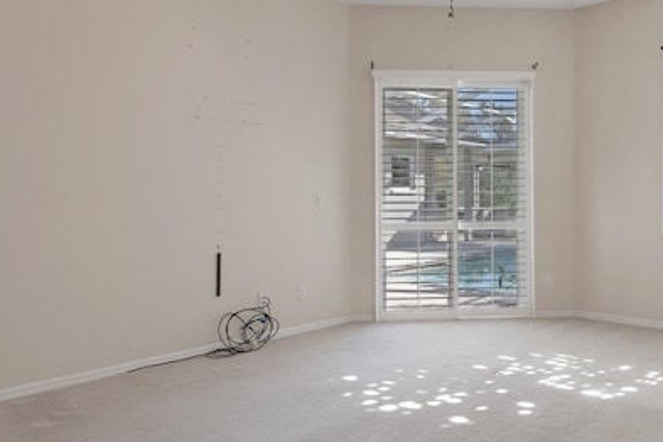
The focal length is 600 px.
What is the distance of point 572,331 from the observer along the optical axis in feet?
15.9

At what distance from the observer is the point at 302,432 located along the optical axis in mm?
2963

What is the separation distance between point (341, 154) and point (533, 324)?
7.58 feet

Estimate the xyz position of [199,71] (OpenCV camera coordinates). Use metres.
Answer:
(-0.94, -1.09, 4.50)

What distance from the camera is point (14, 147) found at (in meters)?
3.66

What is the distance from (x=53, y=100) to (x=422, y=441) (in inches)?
113

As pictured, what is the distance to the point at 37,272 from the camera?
377 centimetres

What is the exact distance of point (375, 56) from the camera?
5476mm

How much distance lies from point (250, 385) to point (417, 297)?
217 centimetres

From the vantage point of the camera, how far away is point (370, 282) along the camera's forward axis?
557cm

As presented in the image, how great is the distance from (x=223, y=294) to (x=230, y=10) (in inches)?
84.8

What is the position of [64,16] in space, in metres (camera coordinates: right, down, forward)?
(-1.58, -1.24, 3.82)

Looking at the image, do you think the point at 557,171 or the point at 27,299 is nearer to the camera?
the point at 27,299

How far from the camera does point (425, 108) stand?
5443 millimetres

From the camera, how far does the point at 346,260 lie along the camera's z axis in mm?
5558

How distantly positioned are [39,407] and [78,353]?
482 mm

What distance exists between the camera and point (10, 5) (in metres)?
3.62

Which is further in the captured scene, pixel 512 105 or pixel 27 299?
pixel 512 105

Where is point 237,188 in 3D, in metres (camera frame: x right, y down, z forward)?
(-0.71, -0.26, 4.75)

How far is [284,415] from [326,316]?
7.33ft

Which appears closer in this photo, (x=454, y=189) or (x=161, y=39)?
(x=161, y=39)
